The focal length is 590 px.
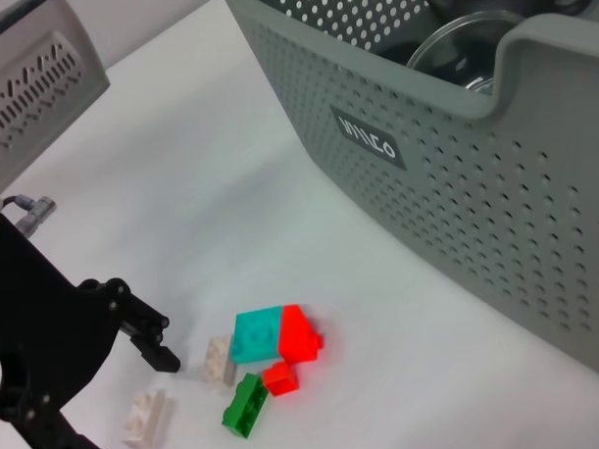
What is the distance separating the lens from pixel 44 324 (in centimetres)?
27.0

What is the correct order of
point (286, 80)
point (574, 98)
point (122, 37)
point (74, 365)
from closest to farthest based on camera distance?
point (574, 98), point (74, 365), point (286, 80), point (122, 37)

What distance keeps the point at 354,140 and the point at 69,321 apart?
165 millimetres

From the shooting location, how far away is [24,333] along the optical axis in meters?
0.26

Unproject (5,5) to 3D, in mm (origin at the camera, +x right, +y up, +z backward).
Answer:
(-325, 242, -666)

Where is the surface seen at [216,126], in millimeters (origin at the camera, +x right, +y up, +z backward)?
(-76, 89, -542)

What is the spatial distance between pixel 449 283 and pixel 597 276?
12.8 centimetres

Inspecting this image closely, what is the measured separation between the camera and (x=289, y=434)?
0.31m

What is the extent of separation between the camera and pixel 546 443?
260 mm

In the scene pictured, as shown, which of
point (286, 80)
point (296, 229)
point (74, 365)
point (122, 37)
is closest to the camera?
point (74, 365)

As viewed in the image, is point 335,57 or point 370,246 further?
point 370,246

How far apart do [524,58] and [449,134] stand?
0.212ft

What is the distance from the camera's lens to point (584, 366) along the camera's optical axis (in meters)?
0.28

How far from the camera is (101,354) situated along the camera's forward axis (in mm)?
296

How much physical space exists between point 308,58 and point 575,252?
148mm

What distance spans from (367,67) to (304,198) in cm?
20.9

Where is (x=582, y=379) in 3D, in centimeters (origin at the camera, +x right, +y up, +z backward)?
(12.9, -7.1, -27.1)

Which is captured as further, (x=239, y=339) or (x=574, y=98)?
(x=239, y=339)

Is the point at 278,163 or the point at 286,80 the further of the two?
the point at 278,163

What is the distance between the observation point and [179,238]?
0.46m

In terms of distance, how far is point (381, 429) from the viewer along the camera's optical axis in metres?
0.29

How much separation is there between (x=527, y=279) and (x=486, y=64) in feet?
0.47

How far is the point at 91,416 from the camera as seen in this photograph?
37.7cm
